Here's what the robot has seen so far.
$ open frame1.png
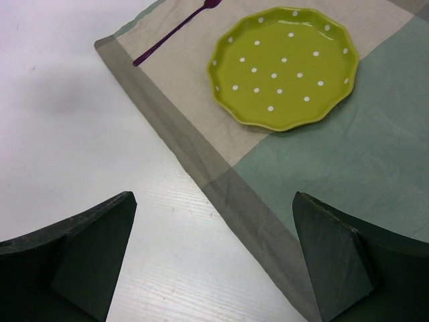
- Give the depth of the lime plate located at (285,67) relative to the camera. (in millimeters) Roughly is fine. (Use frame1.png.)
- 362 millimetres
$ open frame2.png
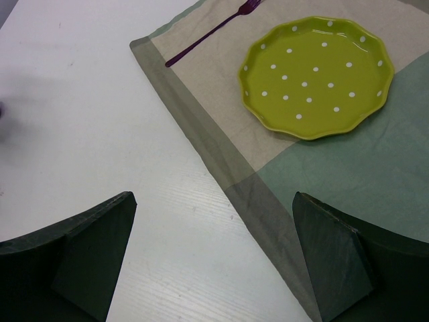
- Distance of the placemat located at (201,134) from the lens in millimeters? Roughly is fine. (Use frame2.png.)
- 380 millimetres
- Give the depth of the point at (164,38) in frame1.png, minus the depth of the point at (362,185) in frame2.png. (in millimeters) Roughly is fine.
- 131 millimetres
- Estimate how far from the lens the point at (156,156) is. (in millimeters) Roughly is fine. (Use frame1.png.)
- 375 millimetres
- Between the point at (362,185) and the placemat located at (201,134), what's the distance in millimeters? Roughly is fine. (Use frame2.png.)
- 214 millimetres
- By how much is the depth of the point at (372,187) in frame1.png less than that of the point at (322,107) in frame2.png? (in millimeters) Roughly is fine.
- 50 millimetres
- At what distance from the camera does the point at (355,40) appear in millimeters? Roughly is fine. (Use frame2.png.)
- 360 millimetres
